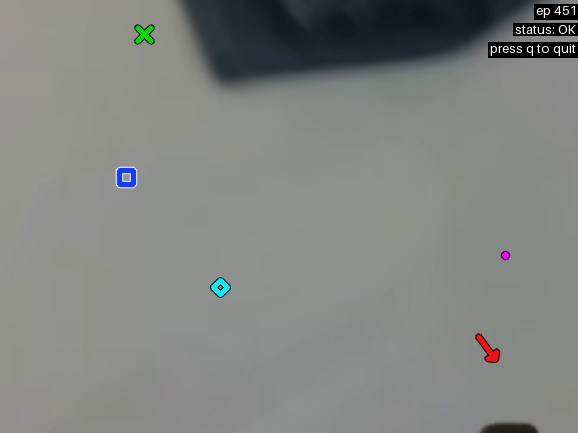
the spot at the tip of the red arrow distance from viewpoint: 19.3 in
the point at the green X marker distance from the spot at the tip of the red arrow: 11.6 in
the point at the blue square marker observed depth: 22.1 in
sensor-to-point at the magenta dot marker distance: 20.6 in
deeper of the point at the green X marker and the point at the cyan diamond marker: the point at the green X marker
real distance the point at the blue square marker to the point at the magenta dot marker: 8.3 in
